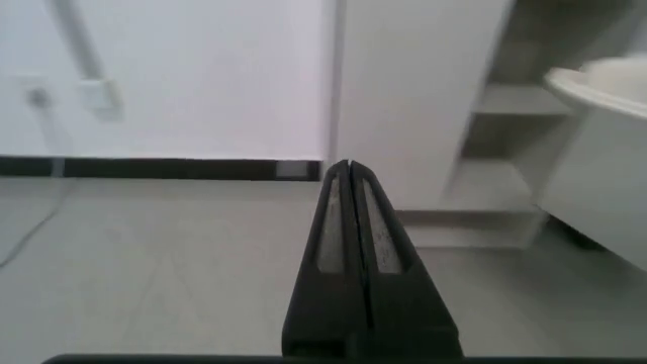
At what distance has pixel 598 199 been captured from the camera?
65.4cm

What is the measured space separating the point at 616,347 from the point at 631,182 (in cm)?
35.4

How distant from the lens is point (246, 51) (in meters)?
0.79

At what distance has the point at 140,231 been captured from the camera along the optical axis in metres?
0.85

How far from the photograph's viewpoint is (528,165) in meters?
0.81

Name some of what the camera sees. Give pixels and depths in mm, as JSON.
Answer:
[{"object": "cabinet", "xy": [424, 90], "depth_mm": 574}]

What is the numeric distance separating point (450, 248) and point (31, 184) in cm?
120.1

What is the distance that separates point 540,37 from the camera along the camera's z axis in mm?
747

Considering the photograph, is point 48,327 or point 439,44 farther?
point 48,327

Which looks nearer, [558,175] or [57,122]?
[558,175]

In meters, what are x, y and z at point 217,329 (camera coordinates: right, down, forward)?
(-0.209, 0.293, 0.673)

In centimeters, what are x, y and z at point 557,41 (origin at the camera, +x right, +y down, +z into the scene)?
(51.7, -31.4, 70.1)

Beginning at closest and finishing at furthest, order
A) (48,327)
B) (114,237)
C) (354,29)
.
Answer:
(354,29), (48,327), (114,237)

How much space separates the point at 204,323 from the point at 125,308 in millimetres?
176

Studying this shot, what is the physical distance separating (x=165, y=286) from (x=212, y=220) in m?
0.21

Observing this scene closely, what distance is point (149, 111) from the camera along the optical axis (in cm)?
88.0

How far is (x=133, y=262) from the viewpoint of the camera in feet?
2.56

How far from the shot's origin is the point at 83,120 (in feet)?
2.91
